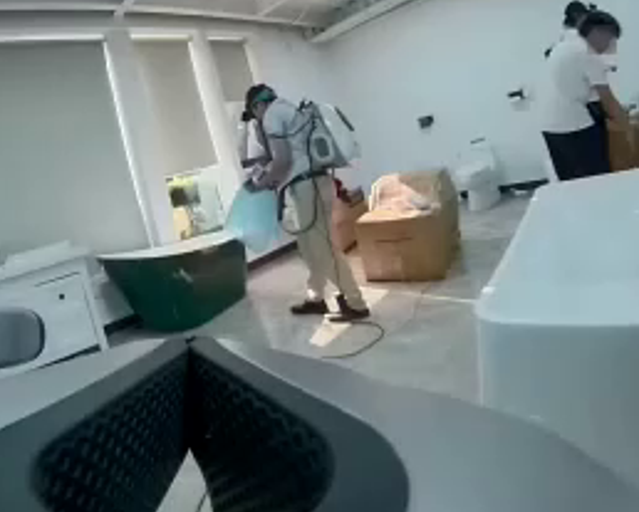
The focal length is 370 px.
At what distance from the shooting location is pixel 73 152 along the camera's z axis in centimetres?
245.3

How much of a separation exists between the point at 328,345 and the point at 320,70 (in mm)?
4154

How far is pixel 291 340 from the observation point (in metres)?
2.29

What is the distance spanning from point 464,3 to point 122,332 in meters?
4.86

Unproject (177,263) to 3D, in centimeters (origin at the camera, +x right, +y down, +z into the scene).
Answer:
(-91.4, 7.5, 236.3)

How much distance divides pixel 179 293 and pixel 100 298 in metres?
0.74

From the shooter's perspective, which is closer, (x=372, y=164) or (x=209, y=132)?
(x=209, y=132)

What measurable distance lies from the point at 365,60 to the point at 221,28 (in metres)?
2.09

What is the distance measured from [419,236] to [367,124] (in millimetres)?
2946

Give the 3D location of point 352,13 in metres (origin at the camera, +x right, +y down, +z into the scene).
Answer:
(0.598, -2.993, 4.234)

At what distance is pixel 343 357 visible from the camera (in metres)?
2.03

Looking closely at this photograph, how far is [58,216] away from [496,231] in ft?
11.95

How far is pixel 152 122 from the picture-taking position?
295.1cm

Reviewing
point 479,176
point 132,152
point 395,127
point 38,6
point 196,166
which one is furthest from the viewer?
point 395,127

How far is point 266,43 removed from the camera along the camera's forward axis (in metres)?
4.11

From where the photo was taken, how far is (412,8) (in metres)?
4.10

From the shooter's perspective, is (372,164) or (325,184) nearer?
(325,184)

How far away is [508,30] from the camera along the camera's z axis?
3.66 metres

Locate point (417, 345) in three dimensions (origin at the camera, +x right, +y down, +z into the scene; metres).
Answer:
(0.495, 0.449, 2.003)

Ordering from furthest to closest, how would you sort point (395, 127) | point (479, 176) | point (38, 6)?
point (395, 127), point (479, 176), point (38, 6)

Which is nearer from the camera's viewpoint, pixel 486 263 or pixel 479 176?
pixel 486 263

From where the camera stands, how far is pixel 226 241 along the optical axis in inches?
108.46

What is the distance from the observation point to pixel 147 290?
2.35 m
